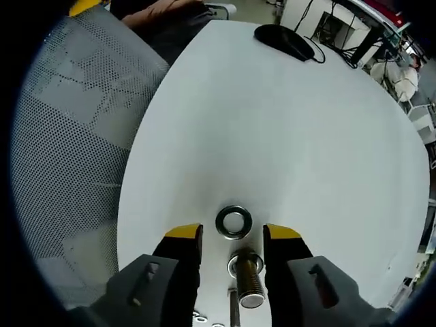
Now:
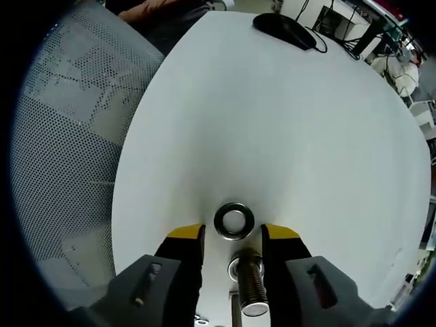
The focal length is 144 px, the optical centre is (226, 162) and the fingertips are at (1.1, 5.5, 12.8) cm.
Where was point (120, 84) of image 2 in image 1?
[121, 88]
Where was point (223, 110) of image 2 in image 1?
[225, 118]
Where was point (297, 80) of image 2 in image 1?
[294, 90]
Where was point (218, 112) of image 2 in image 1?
[220, 120]
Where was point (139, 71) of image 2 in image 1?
[141, 75]
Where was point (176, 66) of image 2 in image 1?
[182, 73]
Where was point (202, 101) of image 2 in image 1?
[206, 109]
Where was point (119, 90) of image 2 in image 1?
[121, 94]
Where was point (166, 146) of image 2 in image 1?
[171, 152]
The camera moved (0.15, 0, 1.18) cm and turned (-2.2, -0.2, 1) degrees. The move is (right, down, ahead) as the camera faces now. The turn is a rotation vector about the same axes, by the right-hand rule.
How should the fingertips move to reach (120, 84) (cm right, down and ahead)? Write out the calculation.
Same point in image 1: (121, 88)
Lens distortion: too large to triangulate
Estimated depth: about 13.3 cm
Right of the camera: about -14.5 cm
Down from the camera: about -10.5 cm
Offset = (right, down, depth) - fingertips = (-14.5, -10.5, 13.3) - (1.1, 5.5, 12.8) = (-15.6, -16.0, 0.5) cm
Between the fingers? no
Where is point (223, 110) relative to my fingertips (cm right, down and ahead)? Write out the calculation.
Same point in image 1: (225, 118)
Lens distortion: small
Without the rotation = (225, 118) rotated by (2.2, 0.2, -1) degrees = (225, 112)
Shift in x = 225 - 223 = 2 px, too small to triangulate
Estimated depth: about 14.1 cm
Right of the camera: about -0.3 cm
Down from the camera: about -5.3 cm
Offset = (right, down, depth) - fingertips = (-0.3, -5.3, 14.1) - (1.1, 5.5, 12.8) = (-1.4, -10.8, 1.3) cm
Between the fingers? no
